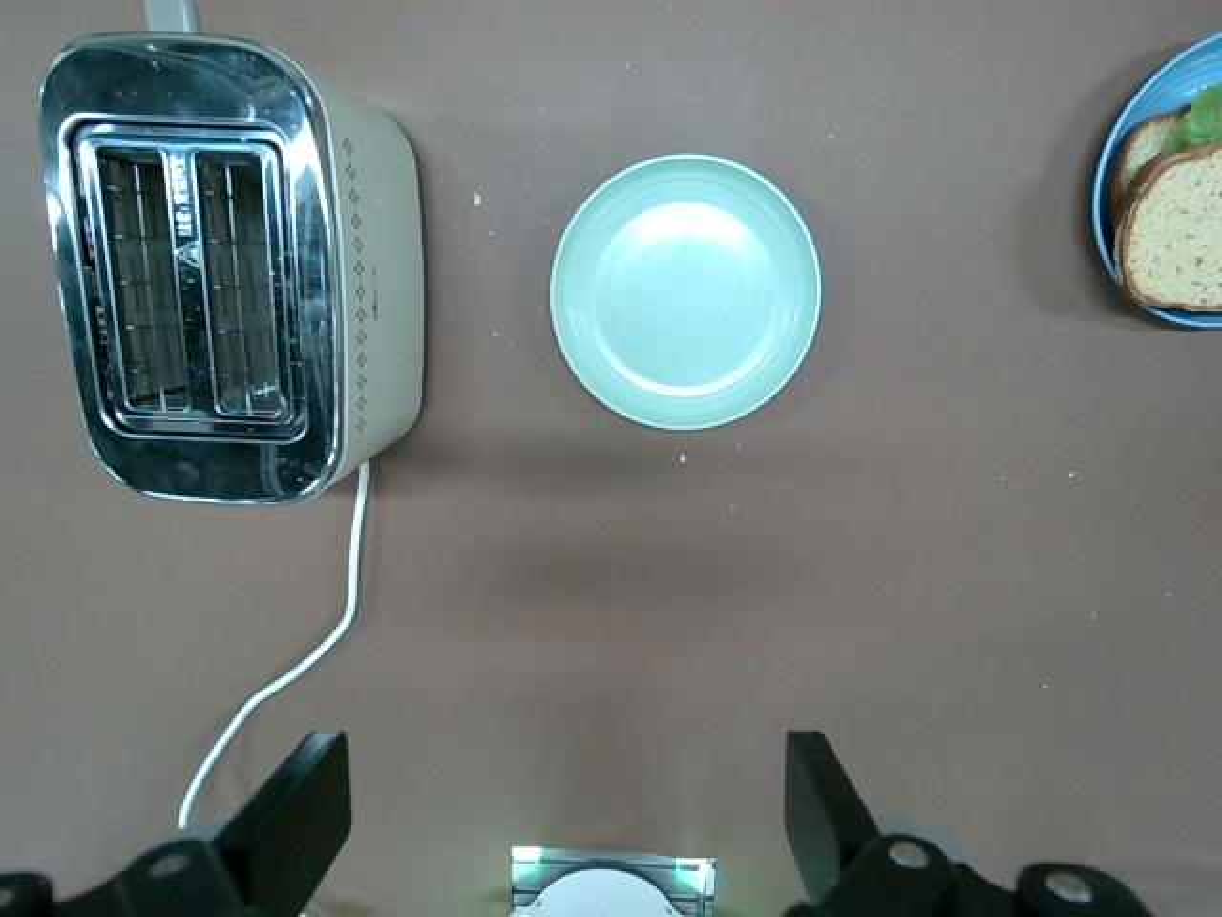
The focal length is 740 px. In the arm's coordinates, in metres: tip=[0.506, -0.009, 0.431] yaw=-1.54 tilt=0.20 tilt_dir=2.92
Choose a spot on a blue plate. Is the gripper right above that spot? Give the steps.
Blue plate: pixel (684, 272)
Going straight down, the gripper lands at: (631, 392)
Error right in the picture ≈ 0.041 m
Error up in the picture ≈ 0.090 m
Picture right, in the arm's axes = (cos(yaw), sin(yaw)) = (cos(-1.54), sin(-1.54)) = (0.031, -1.000)
Picture up, in the arm's axes = (-sin(yaw), cos(yaw)) = (1.000, 0.031)
Move = error right × picture right + error up × picture up = 0.041 × (0.031, -1.000) + 0.090 × (1.000, 0.031) = (0.091, -0.038) m
New position = tip + move = (0.506, -0.009) + (0.091, -0.038) = (0.597, -0.047) m
Length of the move = √(0.091² + (-0.038)²) = 0.099 m
Lined up (within 0.02 m)? 0.099 ≥ 0.02, so no
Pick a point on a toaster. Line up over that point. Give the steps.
Toaster: pixel (235, 201)
Going straight down, the gripper lands at: (631, 392)
Error right in the picture ≈ -0.216 m
Error up in the picture ≈ 0.137 m
Picture right, in the arm's axes = (cos(yaw), sin(yaw)) = (cos(-1.54), sin(-1.54)) = (0.031, -1.000)
Picture up, in the arm's axes = (-sin(yaw), cos(yaw)) = (1.000, 0.031)
Move = error right × picture right + error up × picture up = -0.216 × (0.031, -1.000) + 0.137 × (1.000, 0.031) = (0.130, 0.220) m
New position = tip + move = (0.506, -0.009) + (0.130, 0.220) = (0.636, 0.211) m
Length of the move = √(0.130² + 0.220²) = 0.256 m
Lined up already (within 0.02 m)? 0.256 ≥ 0.02, so no
